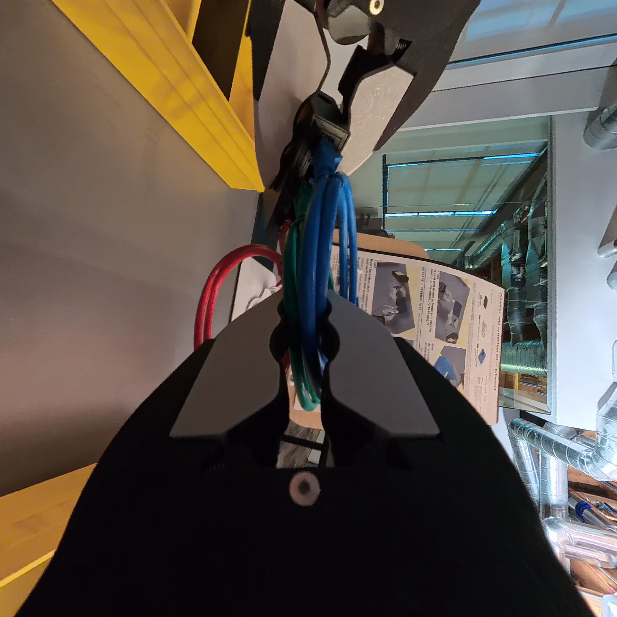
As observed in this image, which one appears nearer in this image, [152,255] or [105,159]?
[105,159]

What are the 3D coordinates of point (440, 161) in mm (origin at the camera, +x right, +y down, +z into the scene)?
(1974, -2195, 3873)

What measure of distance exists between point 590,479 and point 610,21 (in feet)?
14.487

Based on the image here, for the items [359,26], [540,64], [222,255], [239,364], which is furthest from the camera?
[540,64]

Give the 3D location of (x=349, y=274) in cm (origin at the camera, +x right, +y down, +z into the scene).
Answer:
(3.0, -2.4, 18.9)

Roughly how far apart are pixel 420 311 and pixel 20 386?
0.498 meters

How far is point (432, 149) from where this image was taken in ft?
9.986

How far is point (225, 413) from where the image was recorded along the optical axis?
0.225 ft

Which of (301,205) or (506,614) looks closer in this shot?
(506,614)

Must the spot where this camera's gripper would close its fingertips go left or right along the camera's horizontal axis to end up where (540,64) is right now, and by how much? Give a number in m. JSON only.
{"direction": "right", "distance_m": 2.168}

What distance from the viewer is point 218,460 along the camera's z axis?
2.45 inches

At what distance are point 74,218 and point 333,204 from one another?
0.826ft

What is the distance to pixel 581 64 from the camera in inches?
93.32

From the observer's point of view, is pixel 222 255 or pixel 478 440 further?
pixel 222 255

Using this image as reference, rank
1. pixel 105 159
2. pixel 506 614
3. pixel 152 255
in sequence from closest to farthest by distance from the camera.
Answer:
pixel 506 614 < pixel 105 159 < pixel 152 255

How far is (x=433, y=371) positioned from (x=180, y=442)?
74 millimetres

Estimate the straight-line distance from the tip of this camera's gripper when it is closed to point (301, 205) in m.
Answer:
0.051

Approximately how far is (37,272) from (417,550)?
0.979 feet

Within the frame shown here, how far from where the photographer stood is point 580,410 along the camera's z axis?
2137 millimetres

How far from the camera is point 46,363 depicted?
0.721 ft

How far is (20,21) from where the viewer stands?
188 mm

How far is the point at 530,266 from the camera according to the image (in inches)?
127.15

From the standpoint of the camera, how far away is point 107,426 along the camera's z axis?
0.275 m

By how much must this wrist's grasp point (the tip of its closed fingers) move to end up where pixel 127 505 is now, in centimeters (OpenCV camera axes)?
(-3.4, 4.6, -9.4)

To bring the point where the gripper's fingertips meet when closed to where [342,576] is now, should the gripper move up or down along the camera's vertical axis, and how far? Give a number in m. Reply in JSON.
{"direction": "down", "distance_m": 0.048}

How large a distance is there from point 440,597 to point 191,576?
0.123 ft

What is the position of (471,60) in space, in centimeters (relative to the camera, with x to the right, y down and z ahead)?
(156.1, -236.9, 247.3)
